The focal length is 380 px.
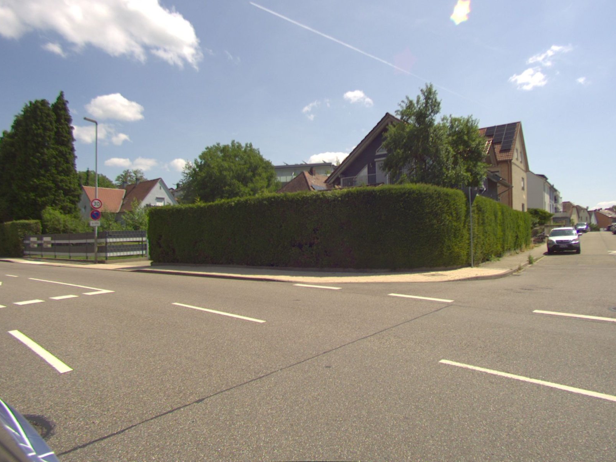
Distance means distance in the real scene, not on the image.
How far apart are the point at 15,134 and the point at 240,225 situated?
3527 cm

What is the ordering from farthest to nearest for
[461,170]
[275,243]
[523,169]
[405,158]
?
[523,169]
[461,170]
[405,158]
[275,243]

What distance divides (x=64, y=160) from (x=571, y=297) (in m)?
40.1

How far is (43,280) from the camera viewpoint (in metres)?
14.2

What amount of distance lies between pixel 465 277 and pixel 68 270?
59.9 feet

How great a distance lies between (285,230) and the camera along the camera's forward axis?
44.8 feet

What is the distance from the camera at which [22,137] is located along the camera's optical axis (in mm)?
34633

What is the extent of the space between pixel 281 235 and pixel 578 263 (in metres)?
13.6

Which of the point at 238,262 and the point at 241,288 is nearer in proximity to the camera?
the point at 241,288

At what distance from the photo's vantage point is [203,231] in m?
16.3

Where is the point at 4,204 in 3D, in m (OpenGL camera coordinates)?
(-26.28, 2.22, -34.19)

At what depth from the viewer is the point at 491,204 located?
59.2 ft

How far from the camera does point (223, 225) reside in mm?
15555

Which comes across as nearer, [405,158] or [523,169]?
[405,158]

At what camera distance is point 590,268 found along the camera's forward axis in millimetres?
14664

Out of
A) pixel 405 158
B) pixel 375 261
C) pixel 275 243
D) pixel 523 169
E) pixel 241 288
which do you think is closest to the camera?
pixel 241 288

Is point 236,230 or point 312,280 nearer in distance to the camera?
point 312,280

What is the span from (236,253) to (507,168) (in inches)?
1478

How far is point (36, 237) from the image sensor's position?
29.2 metres

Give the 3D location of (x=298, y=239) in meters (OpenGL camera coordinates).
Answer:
(-0.31, -0.29, -13.45)

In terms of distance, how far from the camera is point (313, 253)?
13.3 metres

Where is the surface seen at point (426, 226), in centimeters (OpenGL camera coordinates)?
(415, 13, -1331)

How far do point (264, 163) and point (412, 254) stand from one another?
52.3m
